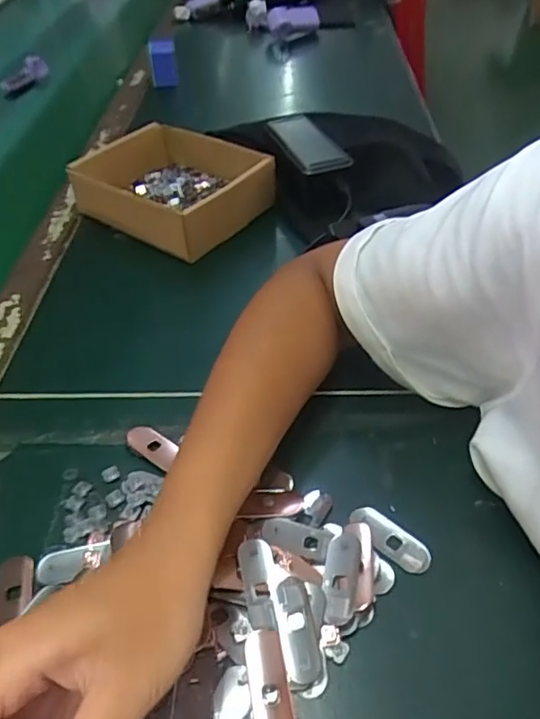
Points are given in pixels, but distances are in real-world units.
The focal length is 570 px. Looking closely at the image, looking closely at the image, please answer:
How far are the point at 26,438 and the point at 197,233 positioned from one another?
0.771 ft

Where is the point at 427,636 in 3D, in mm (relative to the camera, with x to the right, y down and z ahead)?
(79, 139, 288)

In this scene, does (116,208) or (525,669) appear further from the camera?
(116,208)

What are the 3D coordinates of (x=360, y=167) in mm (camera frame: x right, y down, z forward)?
(92, -194, 578)

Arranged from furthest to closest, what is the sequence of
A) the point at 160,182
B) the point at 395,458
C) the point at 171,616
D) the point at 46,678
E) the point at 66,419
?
1. the point at 160,182
2. the point at 66,419
3. the point at 395,458
4. the point at 171,616
5. the point at 46,678

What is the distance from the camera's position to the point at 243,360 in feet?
1.104

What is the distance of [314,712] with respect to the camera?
0.867ft

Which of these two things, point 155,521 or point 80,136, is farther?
point 80,136

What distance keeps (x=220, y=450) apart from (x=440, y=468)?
146mm

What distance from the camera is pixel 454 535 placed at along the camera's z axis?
12.81 inches

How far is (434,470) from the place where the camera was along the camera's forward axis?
1.172 ft

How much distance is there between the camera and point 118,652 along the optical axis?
0.673 ft

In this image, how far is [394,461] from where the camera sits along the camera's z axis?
0.364 meters

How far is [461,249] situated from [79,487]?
26.5 cm

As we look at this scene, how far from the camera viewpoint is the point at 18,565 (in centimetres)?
32.1

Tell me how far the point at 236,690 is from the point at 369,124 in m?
0.568

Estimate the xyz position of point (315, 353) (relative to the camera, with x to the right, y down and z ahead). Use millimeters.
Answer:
(29, -4, 357)

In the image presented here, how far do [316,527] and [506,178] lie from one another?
0.210m

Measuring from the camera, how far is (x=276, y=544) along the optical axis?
31.9cm

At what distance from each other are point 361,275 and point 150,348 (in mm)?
190

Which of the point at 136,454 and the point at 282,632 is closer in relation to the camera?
the point at 282,632

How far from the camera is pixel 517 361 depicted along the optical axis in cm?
29.8

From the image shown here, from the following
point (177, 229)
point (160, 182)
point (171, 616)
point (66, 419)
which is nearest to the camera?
point (171, 616)
